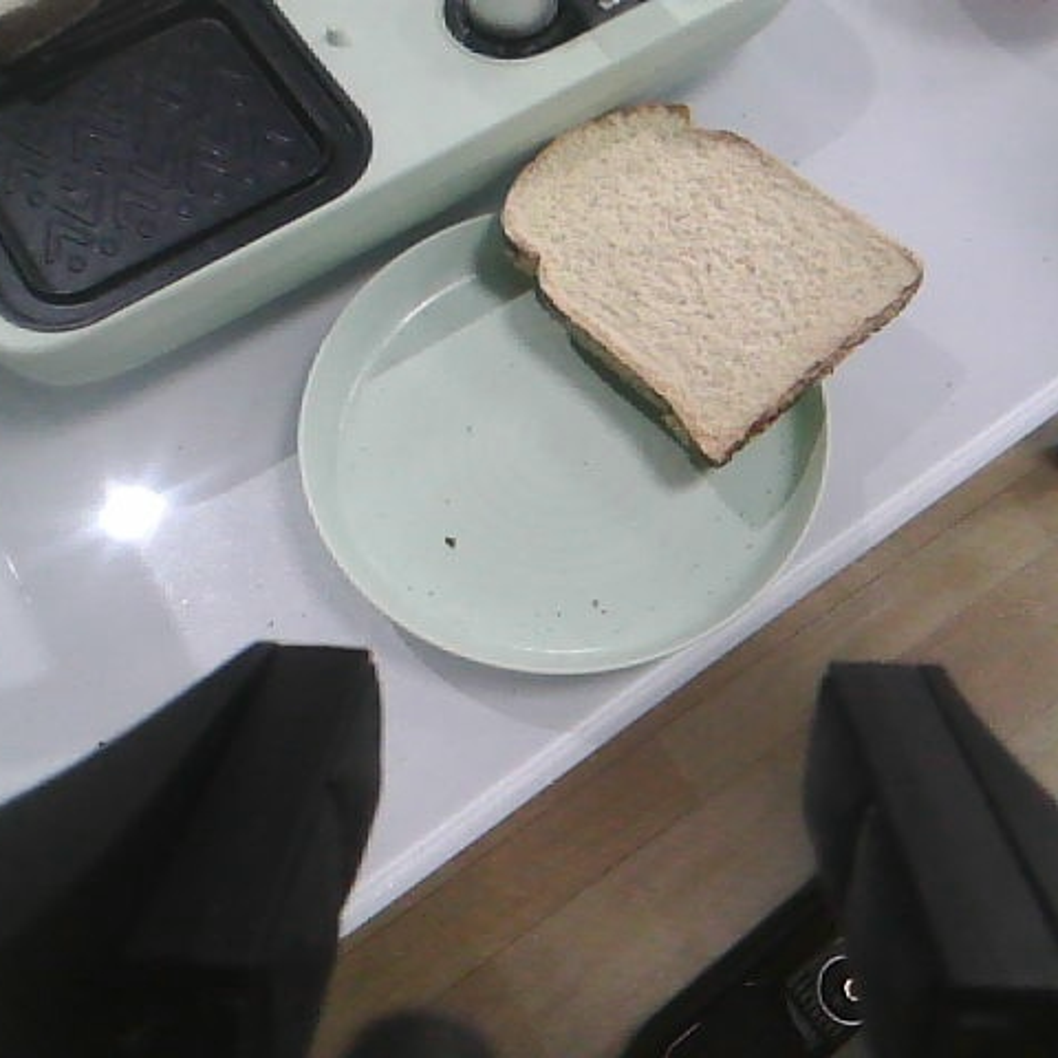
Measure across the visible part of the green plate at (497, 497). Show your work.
Actual span ≈ 17.7 cm
Opposite edges: (317, 356), (761, 587)
Apparent span = √((761 − 317)² + (587 − 356)²) = 500 px
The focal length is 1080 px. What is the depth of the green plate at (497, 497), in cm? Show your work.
Depth = focal length × actual span ÷ apparent span = 1080 × 17.7 ÷ 500 = 38.2 cm
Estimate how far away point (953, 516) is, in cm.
122.1
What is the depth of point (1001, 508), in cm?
122.4
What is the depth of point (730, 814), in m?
1.086
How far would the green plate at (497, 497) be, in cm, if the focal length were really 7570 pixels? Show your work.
Depth = focal length × actual span ÷ apparent span = 7570 × 17.7 ÷ 500 = 268.0 cm
